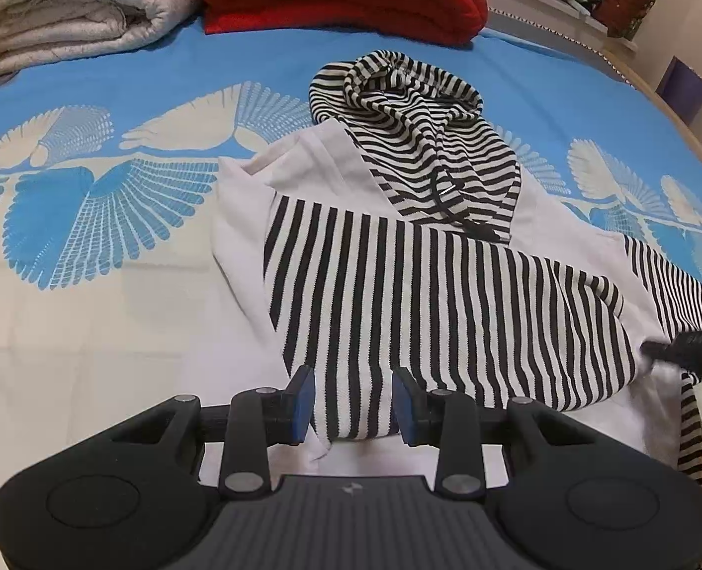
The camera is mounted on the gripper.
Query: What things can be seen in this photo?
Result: There is a striped hooded garment, a patterned bed sheet, two folded blankets or similar fabrics, and a gripper with two fingers.
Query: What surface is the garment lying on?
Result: A bed with a patterned sheet.
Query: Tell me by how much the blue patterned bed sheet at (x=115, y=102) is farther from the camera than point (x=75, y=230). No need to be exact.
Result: It's 11 cm deeper.
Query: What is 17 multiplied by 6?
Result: 17 multiplied by 6 is 102.
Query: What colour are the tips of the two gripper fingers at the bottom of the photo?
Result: The fingertips are blue.
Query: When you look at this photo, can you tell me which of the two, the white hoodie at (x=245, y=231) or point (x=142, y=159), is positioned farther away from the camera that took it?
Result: Point (x=142, y=159) is deeper.
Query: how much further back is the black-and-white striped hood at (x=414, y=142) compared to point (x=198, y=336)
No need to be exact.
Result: Estimated 13 cm.
